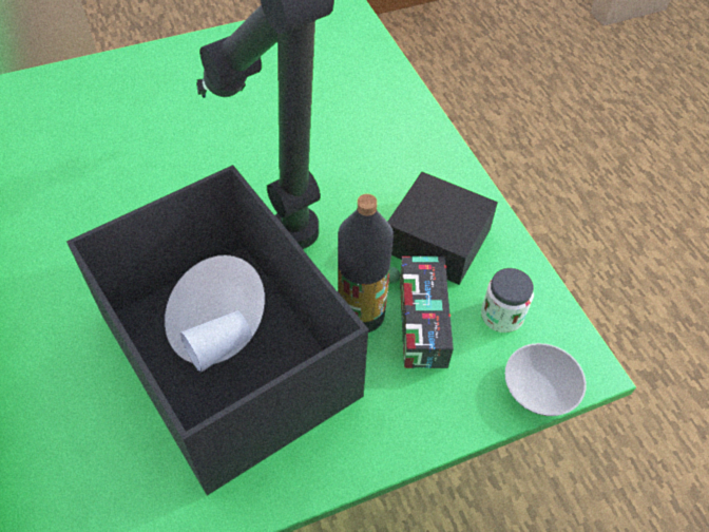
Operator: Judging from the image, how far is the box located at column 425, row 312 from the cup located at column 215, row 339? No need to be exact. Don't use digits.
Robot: thirty-seven centimetres
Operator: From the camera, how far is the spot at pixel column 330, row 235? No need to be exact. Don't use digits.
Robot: one hundred forty-four centimetres
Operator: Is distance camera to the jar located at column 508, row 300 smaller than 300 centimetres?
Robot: yes
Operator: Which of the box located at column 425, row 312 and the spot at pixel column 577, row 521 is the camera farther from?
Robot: the spot at pixel column 577, row 521
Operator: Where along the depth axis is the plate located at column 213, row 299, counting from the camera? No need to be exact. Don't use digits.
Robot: one hundred twenty-six centimetres
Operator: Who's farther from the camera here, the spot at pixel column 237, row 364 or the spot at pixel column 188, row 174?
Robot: the spot at pixel column 188, row 174
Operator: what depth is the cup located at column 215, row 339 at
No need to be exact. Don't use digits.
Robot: one hundred twelve centimetres
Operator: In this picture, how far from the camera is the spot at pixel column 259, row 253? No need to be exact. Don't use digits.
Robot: one hundred thirty-five centimetres
